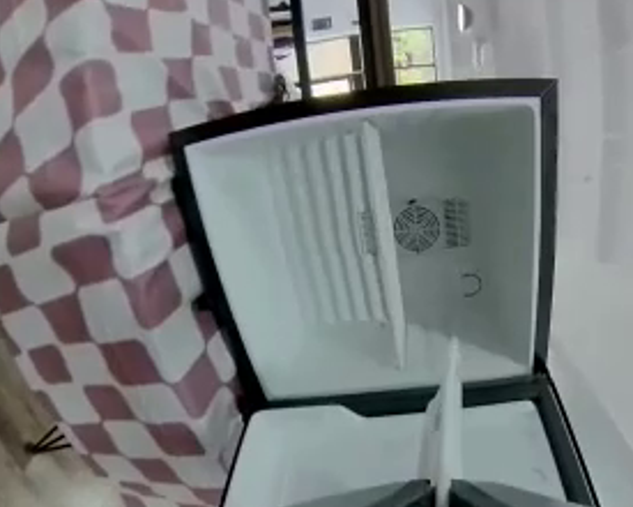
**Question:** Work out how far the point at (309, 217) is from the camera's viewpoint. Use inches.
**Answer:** around 25.5 in

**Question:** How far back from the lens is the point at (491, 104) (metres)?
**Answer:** around 0.342 m

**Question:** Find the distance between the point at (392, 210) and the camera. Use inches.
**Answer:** around 23.8 in

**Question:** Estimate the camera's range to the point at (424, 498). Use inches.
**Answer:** around 3.2 in

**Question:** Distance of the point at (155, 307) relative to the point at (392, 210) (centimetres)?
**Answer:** around 39.3 cm

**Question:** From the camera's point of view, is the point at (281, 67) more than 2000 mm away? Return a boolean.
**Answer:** false

